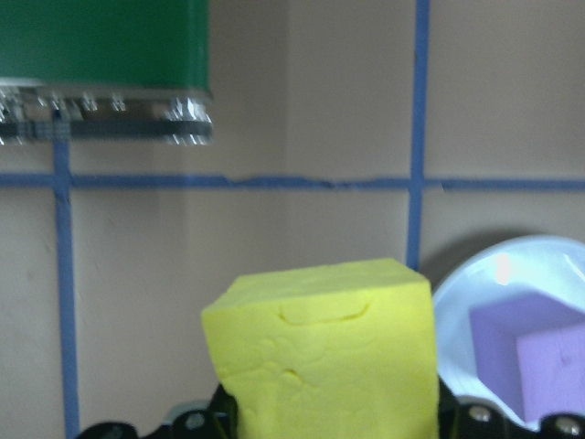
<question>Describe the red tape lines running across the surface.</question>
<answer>The tape lines on the surface are blue, not red.</answer>
<question>Is pixel (46, 99) more distant from the camera than 52 cm? Answer yes or no.</question>
<answer>No.</answer>
<question>What's the camera's distance to the yellow block near (324, 347)? Tell me briefly.</question>
<answer>11.6 cm from the camera.</answer>
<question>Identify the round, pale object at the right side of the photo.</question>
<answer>It looks like a bowl or plate with a block in it.</answer>
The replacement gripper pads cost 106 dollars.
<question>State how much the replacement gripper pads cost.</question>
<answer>The replacement gripper pads cost 106 dollars.</answer>
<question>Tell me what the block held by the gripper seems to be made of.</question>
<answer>Soft foam or sponge</answer>
